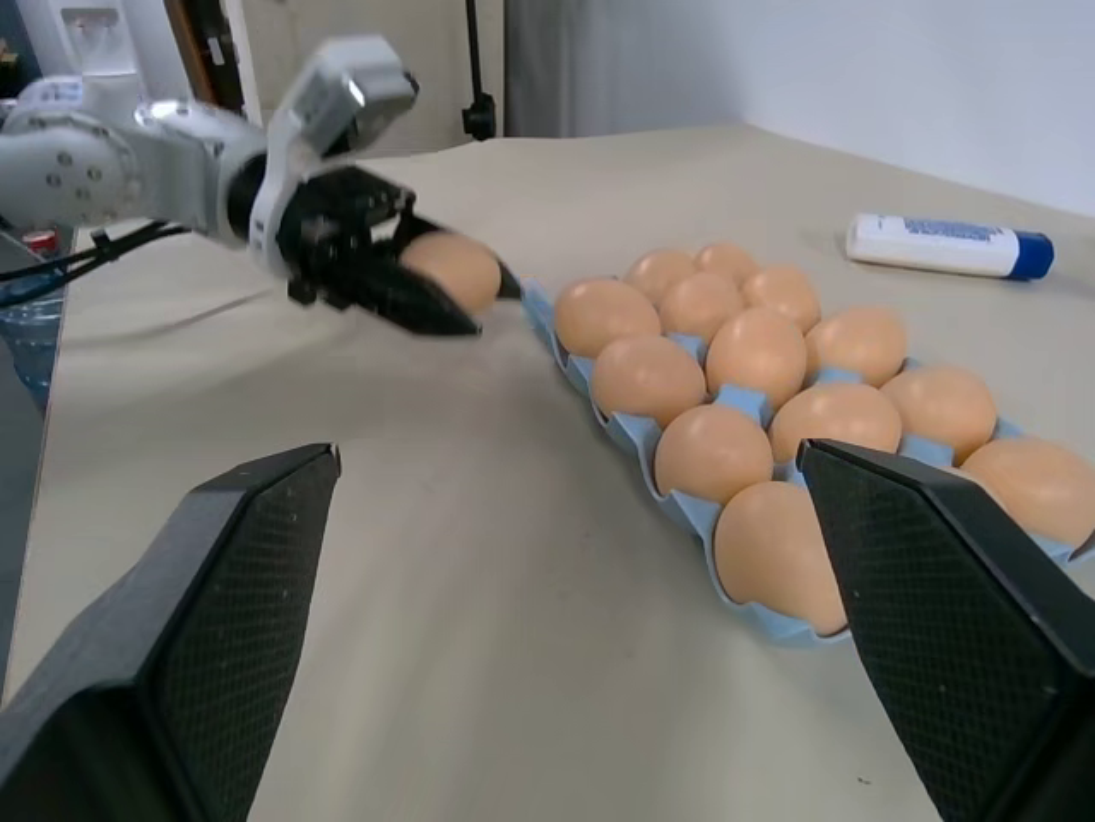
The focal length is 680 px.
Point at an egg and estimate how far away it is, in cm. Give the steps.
Pixel: (644, 375)
Edges: (593, 366), (703, 393)
Size in pixels = √((703 − 593)² + (393 − 366)²) = 113 px
Real size ≈ 4.6 cm
Depth = focal length × real size / size in pixels = 680 × 4.6 / 113 = 27.7 cm
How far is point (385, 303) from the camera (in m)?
0.308
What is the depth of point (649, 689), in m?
0.200
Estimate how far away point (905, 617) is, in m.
0.076
